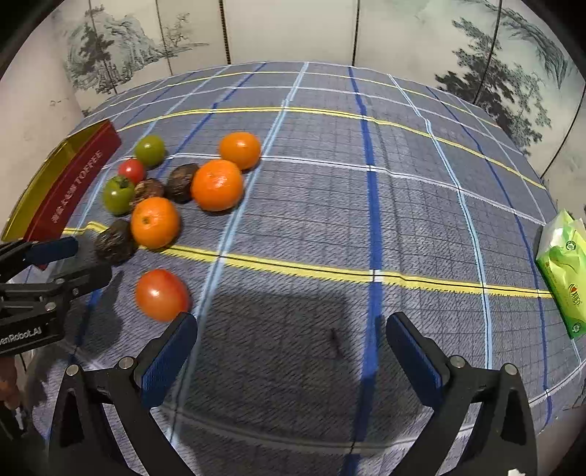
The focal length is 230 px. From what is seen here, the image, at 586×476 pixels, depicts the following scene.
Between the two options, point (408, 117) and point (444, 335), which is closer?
point (444, 335)

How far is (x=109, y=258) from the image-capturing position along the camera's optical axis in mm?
130

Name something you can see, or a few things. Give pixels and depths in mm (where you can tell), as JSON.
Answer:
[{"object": "lone red tomato", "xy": [161, 295], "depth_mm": 108}, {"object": "green packet", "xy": [562, 271]}]

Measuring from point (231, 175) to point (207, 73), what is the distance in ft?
1.626

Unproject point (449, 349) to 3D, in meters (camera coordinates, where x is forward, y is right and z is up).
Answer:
(0.109, 0.104, -0.066)

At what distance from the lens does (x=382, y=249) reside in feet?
0.486

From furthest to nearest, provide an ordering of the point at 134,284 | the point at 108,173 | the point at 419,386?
the point at 108,173
the point at 134,284
the point at 419,386

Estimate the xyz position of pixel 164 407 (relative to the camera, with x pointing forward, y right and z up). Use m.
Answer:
(0.096, -0.078, -0.098)

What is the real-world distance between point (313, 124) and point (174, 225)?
192 mm

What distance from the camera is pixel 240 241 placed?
15.5cm

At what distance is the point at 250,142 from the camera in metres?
0.172

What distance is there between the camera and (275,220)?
163 millimetres

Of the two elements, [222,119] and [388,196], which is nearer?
[388,196]

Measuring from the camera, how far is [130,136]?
10.26 inches

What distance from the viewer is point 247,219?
16.4 centimetres

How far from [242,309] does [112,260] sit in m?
0.113

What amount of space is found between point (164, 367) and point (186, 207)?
0.138 m

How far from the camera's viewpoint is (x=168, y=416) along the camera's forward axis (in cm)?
9.3
